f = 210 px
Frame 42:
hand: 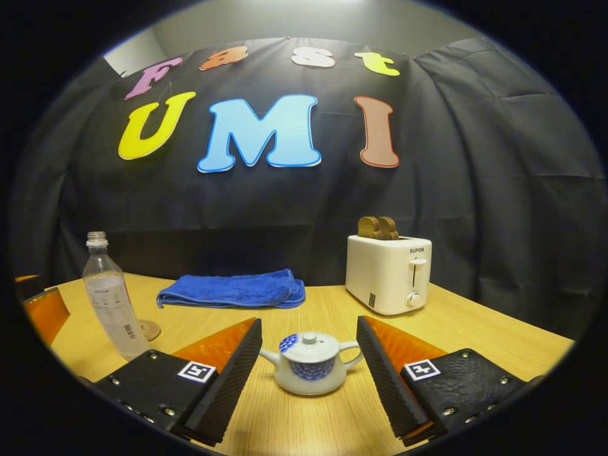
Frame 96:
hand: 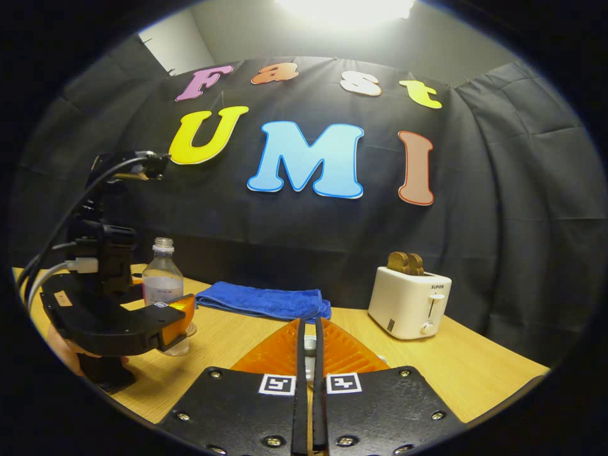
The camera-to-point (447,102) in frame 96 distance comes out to 0.614 m.
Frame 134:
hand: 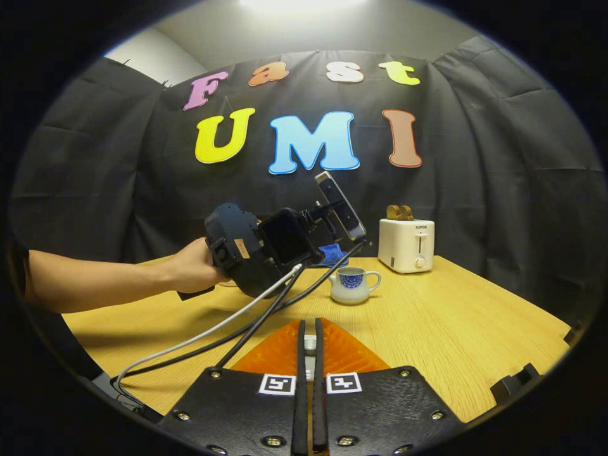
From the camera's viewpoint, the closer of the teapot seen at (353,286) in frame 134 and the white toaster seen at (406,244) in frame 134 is the teapot.
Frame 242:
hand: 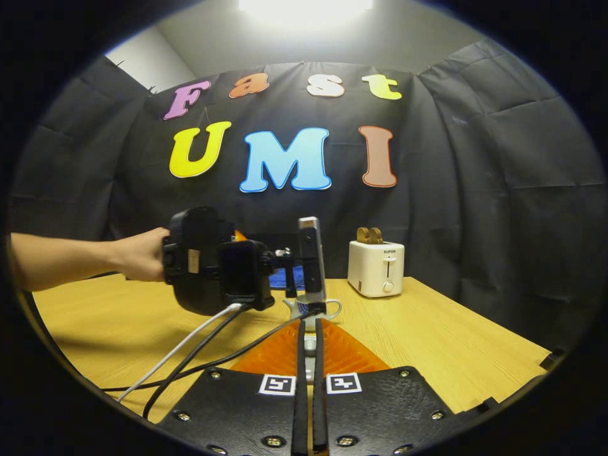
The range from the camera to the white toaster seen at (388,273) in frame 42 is 0.332 m.
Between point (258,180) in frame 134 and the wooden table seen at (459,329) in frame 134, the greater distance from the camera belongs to point (258,180) in frame 134.
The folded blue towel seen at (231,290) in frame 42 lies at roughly 0.431 m from the camera.
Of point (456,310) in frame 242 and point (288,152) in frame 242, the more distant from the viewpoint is point (288,152) in frame 242.
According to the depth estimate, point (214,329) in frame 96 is 0.338 m from the camera.
